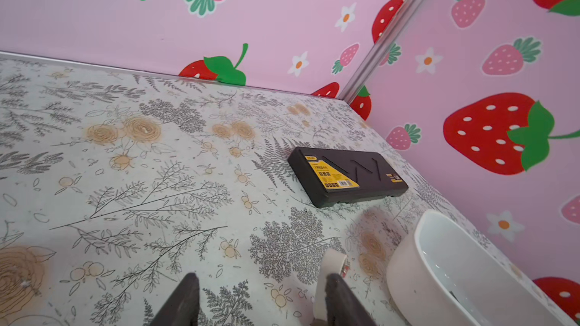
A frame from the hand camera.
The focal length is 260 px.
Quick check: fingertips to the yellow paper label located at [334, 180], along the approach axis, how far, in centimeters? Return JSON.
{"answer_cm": 24.2}
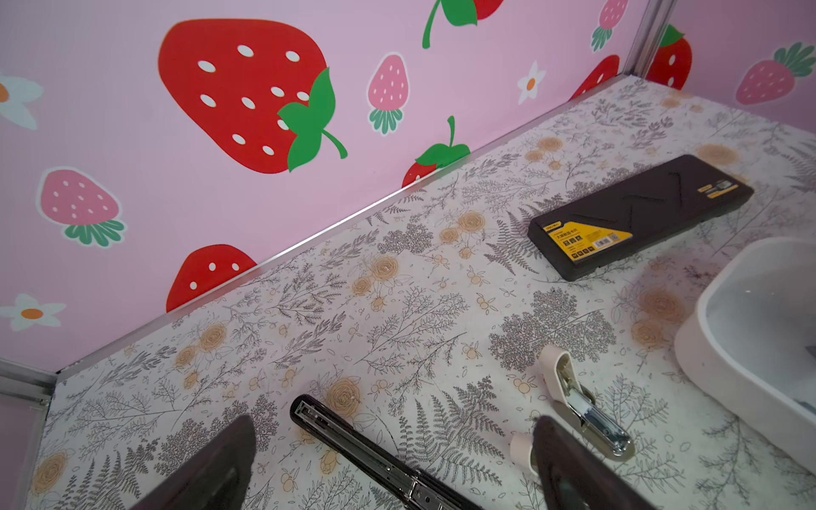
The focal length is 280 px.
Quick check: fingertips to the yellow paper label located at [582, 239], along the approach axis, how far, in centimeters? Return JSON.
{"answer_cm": 26.2}
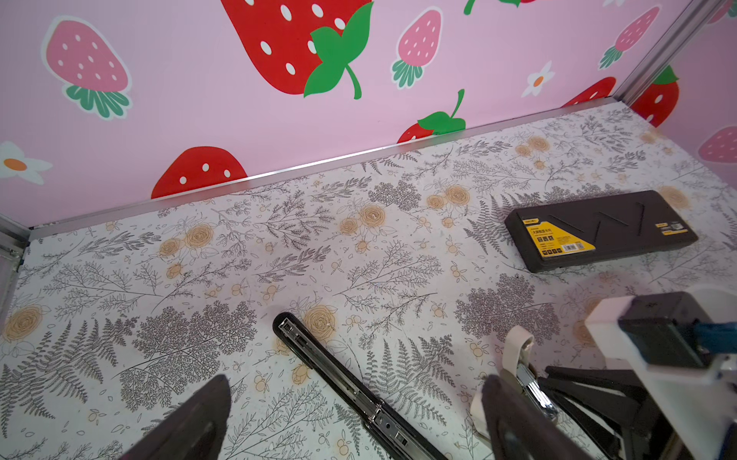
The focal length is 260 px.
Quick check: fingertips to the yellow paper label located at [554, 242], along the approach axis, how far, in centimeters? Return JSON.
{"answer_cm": 25.3}
